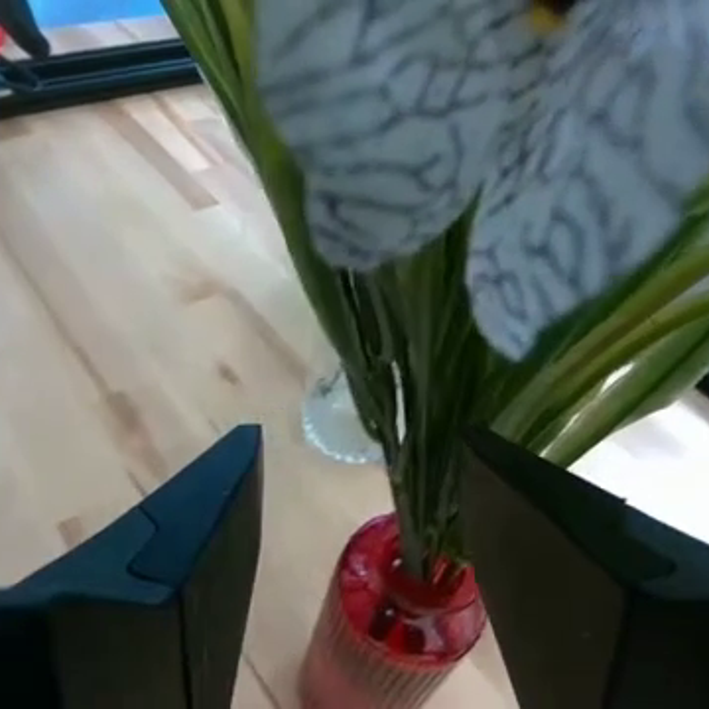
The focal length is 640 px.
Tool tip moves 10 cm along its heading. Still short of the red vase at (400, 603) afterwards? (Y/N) N.
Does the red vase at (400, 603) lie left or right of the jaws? Right.
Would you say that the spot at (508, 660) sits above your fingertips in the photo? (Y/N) N.
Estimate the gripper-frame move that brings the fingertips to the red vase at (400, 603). Right by 1.5 cm / down by 8.0 cm / forward by 5.3 cm.
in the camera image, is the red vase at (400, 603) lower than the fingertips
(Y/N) Y.
